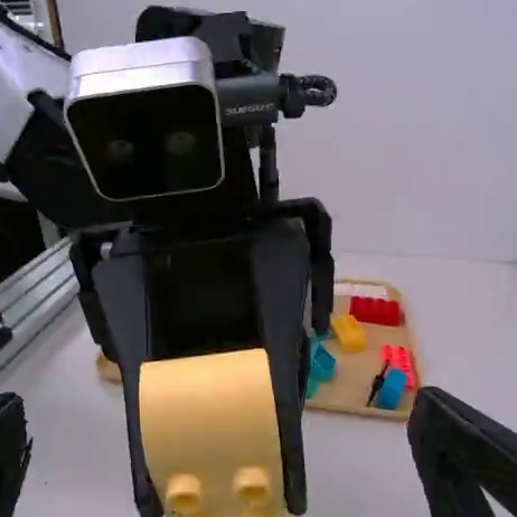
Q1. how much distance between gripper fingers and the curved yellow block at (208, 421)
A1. 0.3 inches.

